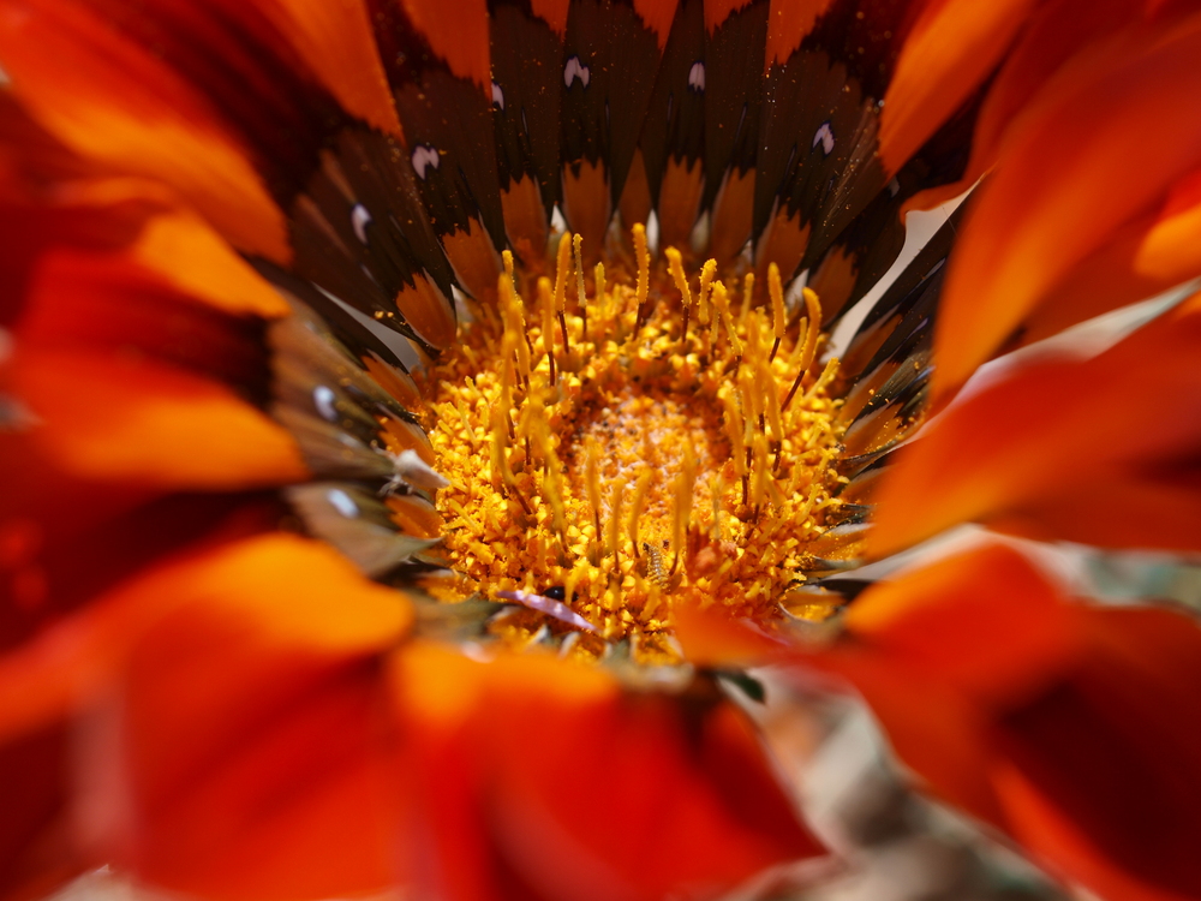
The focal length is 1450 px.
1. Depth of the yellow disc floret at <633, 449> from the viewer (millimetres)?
70 millimetres
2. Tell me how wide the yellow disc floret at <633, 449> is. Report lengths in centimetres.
2.0 centimetres
